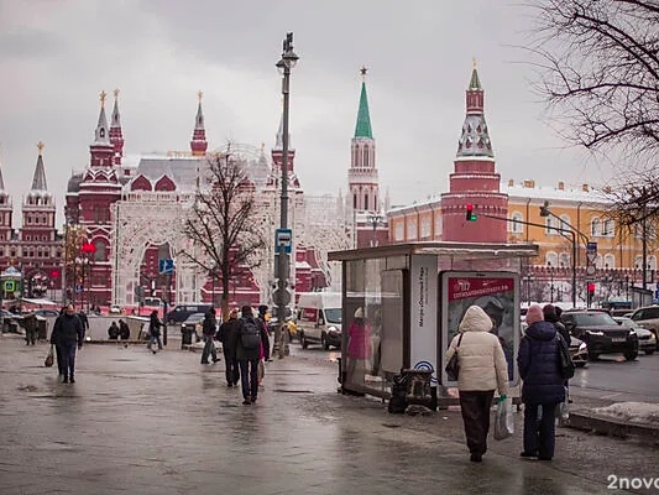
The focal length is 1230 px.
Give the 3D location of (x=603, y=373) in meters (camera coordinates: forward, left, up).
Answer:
(32.00, -7.16, -3.27)

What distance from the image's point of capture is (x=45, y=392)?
883 inches

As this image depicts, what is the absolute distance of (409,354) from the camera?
19.3 m

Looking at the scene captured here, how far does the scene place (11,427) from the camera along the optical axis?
16200mm

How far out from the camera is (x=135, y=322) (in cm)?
6105

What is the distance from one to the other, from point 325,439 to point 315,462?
2.14 meters

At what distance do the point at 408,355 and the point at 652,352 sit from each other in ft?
84.0

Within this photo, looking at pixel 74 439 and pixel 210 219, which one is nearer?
pixel 74 439

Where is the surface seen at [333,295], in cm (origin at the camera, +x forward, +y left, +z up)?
(5547, -17, -216)

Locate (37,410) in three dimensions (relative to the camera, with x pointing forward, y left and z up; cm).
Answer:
(1885, 450, -250)

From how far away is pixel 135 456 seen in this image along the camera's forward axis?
13529mm

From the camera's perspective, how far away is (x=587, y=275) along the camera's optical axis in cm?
6381

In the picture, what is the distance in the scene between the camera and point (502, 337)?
19481mm

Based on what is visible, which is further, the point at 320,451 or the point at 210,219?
the point at 210,219

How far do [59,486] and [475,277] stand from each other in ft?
31.4

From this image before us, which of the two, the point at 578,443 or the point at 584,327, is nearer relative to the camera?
the point at 578,443

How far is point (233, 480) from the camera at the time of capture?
1182cm

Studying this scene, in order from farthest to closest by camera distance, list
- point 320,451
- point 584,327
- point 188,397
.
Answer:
point 584,327
point 188,397
point 320,451

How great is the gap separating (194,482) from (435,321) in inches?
324

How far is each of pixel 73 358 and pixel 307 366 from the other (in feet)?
29.7

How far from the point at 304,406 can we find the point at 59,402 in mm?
4053

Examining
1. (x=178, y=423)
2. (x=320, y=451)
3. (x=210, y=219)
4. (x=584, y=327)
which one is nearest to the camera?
(x=320, y=451)

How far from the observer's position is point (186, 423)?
17038mm
